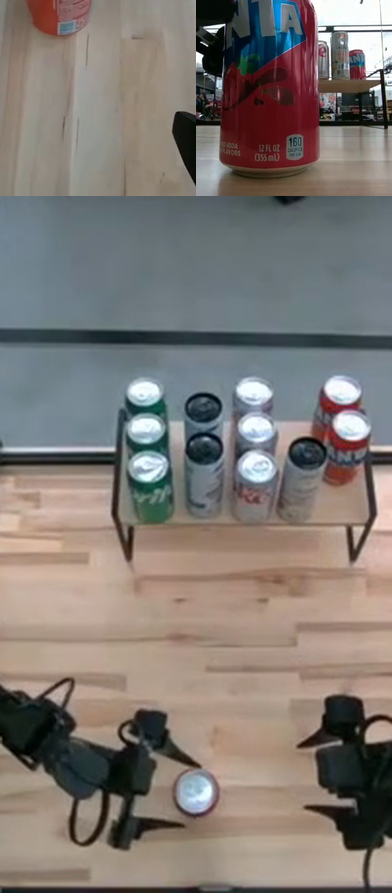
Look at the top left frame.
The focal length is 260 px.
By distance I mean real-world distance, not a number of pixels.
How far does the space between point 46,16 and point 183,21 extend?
148 mm

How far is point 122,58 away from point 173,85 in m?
0.054

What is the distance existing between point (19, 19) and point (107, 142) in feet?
0.493

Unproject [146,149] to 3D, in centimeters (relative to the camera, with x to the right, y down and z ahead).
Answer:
(4.0, 4.4, 23.6)

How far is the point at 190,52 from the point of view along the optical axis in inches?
10.81

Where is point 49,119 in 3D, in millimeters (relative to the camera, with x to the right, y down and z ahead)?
(-43, 19, 232)

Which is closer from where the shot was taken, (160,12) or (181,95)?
(181,95)

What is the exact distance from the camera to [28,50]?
0.823 ft

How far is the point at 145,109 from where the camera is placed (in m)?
0.248

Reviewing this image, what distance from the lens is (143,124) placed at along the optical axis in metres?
0.243

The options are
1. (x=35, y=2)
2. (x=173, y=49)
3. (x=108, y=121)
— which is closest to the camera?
(x=35, y=2)

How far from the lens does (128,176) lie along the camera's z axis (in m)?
0.227

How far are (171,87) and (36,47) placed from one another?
0.135m

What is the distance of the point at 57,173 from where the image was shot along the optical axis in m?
0.219

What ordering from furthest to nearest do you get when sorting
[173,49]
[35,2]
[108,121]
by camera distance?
[173,49] → [108,121] → [35,2]

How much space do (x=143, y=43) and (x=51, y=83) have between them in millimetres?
103

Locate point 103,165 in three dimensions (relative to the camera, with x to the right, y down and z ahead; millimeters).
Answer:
(3, 56, 226)

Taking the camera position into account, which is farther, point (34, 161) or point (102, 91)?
point (102, 91)

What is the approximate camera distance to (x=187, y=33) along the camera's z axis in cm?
28.2

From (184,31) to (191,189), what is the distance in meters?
0.152

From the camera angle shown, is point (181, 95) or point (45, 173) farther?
point (181, 95)

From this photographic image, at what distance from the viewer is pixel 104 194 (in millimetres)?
219

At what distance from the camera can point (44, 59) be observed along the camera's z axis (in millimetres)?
250
